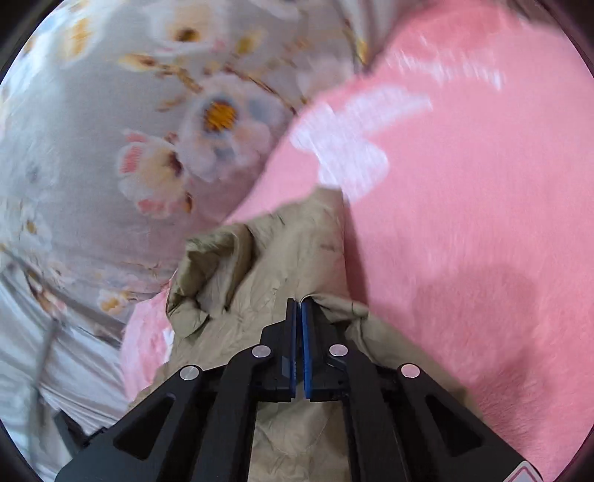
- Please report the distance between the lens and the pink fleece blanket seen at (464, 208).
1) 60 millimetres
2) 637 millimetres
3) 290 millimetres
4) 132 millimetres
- 4)
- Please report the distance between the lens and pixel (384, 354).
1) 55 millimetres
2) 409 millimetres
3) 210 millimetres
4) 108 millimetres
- 4)
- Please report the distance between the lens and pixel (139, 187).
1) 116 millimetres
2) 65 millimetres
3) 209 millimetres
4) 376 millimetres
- 4)
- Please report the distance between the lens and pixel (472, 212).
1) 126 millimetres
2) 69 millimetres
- 1)
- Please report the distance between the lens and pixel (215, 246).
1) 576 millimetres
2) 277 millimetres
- 2)
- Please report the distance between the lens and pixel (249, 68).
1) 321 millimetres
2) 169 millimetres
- 1)
